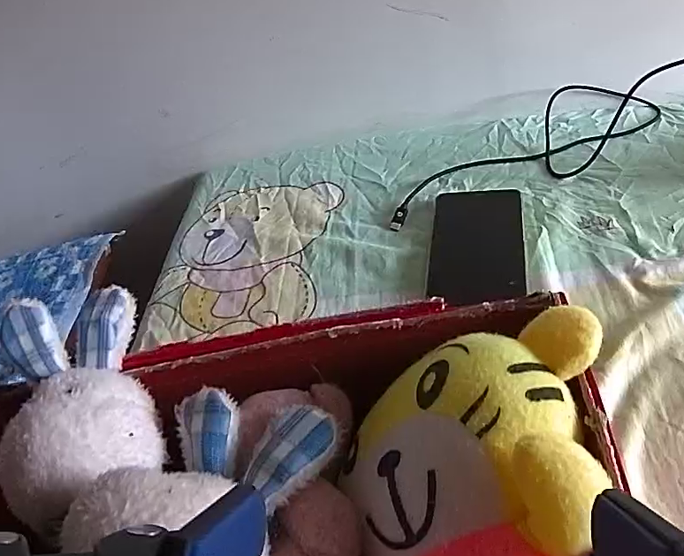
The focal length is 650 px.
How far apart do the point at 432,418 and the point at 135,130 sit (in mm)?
582

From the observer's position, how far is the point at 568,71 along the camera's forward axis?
63.6 centimetres

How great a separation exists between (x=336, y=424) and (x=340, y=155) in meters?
0.458

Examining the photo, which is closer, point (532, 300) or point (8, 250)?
point (532, 300)

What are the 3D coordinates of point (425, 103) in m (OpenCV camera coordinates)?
(0.084, -0.184, 0.674)

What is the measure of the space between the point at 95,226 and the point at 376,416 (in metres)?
0.631

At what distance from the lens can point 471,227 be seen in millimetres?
525

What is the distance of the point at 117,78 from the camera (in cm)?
66.5

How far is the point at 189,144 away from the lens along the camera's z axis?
0.716 m

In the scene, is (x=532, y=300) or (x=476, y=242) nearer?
(x=532, y=300)

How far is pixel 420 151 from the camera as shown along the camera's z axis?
652 millimetres

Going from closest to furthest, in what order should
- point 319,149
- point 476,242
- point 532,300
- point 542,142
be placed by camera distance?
point 532,300
point 476,242
point 542,142
point 319,149

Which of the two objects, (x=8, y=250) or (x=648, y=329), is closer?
(x=648, y=329)

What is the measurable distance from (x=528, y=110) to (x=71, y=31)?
0.497 metres

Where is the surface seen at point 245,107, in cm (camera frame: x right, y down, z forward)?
(-10.6, -18.2, 68.5)

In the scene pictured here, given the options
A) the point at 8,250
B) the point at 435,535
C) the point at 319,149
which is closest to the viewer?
the point at 435,535

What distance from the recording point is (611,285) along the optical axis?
0.455 m

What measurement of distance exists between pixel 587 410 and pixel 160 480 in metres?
0.157

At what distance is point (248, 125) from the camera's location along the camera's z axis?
700mm

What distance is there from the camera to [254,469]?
255mm

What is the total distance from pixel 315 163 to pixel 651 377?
41.2 cm

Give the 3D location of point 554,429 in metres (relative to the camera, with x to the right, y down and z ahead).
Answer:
(0.074, 0.052, 0.217)

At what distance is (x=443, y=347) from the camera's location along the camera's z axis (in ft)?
0.858
